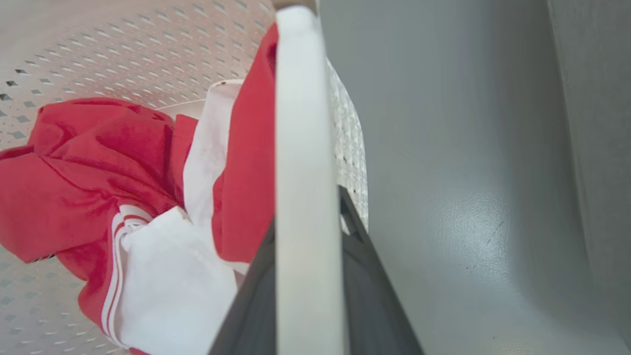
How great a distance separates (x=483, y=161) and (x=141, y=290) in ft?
0.788

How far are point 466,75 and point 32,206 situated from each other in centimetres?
30.3

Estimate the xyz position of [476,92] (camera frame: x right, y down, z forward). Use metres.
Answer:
(0.117, -0.062, 0.234)

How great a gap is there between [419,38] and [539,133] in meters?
0.112

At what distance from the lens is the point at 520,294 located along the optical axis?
22.4cm

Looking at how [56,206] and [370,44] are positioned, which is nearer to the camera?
[56,206]

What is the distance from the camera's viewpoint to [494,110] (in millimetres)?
231

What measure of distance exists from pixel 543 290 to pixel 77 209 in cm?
30.9

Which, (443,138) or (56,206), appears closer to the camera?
(56,206)

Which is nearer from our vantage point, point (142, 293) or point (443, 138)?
point (142, 293)

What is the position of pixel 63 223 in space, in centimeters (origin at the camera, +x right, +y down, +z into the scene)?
(-15.1, 2.8, 18.1)

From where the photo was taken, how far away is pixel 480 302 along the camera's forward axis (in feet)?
0.752

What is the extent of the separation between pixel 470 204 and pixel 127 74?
0.254 meters

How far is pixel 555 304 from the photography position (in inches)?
8.84

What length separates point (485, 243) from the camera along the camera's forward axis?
228 millimetres

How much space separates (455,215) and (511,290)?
0.063m

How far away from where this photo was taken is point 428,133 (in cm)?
24.1

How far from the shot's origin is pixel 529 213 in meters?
0.227

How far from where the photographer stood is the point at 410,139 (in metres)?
0.245

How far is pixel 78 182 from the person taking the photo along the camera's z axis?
17.8 cm

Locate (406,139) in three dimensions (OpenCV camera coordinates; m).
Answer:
(0.070, -0.029, 0.246)
